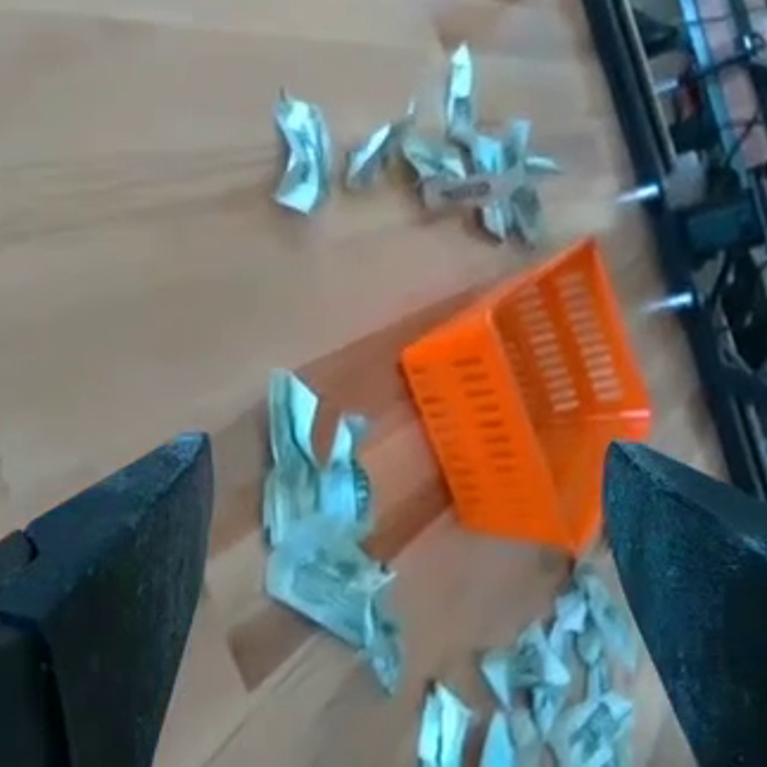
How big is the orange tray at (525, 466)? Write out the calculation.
Real size ≈ 11.5 cm
Opposite edges: (493, 291), (588, 544)
Apparent size = sqrt((588 - 493)^2 + (544 - 291)^2) = 270 px
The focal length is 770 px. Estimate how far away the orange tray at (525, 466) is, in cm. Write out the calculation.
Distance from the camera = focal length * real size / apparent size = 770 * 11.5 / 270 = 32.8 cm
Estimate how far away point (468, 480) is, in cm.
34.3
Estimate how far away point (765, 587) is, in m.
0.072
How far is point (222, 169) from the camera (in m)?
0.288
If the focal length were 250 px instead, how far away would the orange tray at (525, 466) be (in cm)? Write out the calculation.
Distance from the camera = focal length * real size / apparent size = 250 * 11.5 / 270 = 10.6 cm
